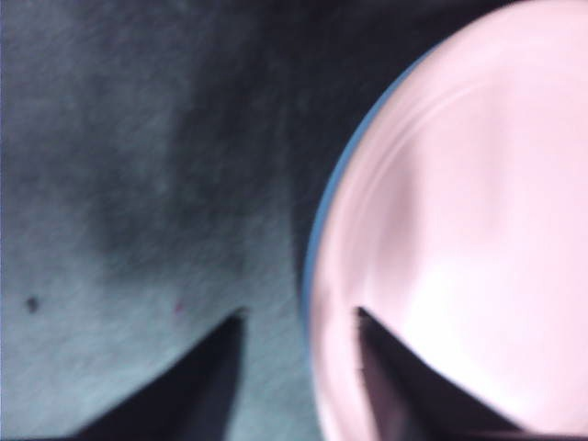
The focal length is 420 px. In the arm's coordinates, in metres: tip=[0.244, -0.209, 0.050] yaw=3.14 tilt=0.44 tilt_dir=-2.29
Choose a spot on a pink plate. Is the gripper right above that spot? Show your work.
Pink plate: at (459, 231)
Spot straight below the gripper: (280, 300)
Offset right in the image: about 0.072 m
Offset up in the image: about 0.024 m
Image right, in the arm's axes = (cos(yaw), sin(yaw)) = (cos(3.14), sin(3.14)) = (-1.000, 0.002)
Image up, in the arm's axes = (-sin(yaw), cos(yaw)) = (-0.002, -1.000)
Move = offset right * image right + offset up * image up = 0.072 * (-1.000, 0.002) + 0.024 * (-0.002, -1.000) = (-0.072, -0.024) m
New position = tip + move = (0.244, -0.209) + (-0.072, -0.024) = (0.172, -0.233) m
Length of the move = sqrt((-0.072)^2 + (-0.024)^2) = 0.076 m
Lined up (within 0.02 m)? 0.076 >= 0.02, so no
